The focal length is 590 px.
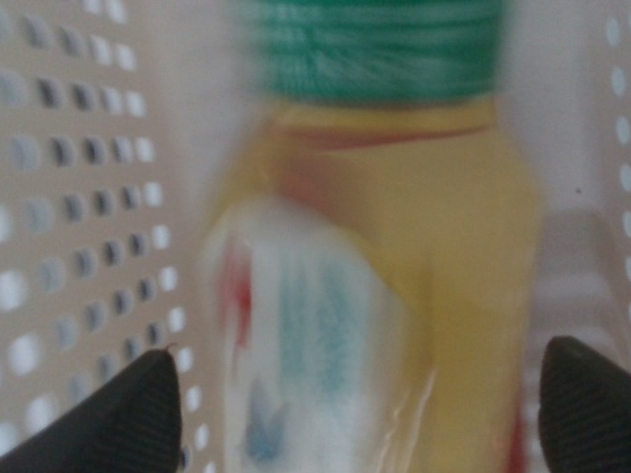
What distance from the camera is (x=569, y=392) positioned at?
0.102 metres

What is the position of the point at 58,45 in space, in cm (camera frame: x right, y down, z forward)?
(-7.7, -5.8, 18.4)

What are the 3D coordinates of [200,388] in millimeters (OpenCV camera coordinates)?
(-43, 57, 227)

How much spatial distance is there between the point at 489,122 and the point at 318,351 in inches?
4.29

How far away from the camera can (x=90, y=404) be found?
3.71 inches

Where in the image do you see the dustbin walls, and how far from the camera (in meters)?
(25, 197), 0.163 meters

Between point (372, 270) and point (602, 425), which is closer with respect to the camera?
point (602, 425)

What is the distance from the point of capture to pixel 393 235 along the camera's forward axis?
219 mm

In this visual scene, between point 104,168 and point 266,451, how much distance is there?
111 millimetres

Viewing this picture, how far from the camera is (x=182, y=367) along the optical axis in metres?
0.219

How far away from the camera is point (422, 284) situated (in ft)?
0.715

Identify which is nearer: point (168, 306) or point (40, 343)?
point (40, 343)

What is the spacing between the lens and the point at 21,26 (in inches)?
6.68

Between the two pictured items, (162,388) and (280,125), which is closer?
(162,388)

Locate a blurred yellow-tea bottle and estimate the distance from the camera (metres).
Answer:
(444, 264), 0.217 metres

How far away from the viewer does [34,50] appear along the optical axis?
0.570ft

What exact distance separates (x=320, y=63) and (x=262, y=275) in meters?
0.090

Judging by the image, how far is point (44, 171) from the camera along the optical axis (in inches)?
6.71

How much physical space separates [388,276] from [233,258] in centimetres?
5.7
